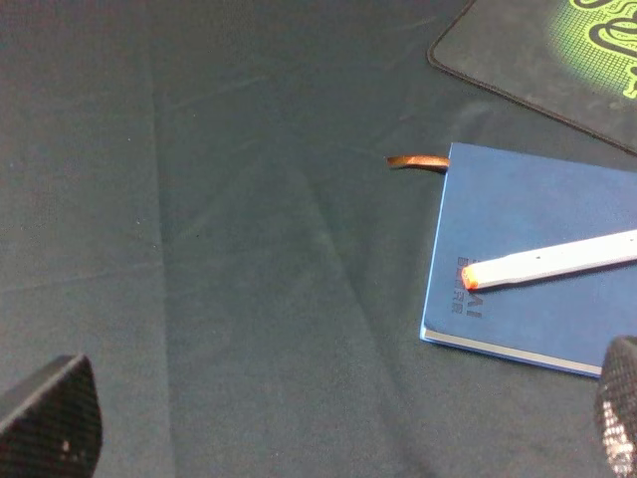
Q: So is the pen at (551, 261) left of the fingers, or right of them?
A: right
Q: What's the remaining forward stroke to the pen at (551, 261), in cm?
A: 23.4 centimeters
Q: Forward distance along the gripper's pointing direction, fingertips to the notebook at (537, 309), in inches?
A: 8.6 inches
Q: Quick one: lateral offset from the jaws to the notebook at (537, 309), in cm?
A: right 12.7 centimeters
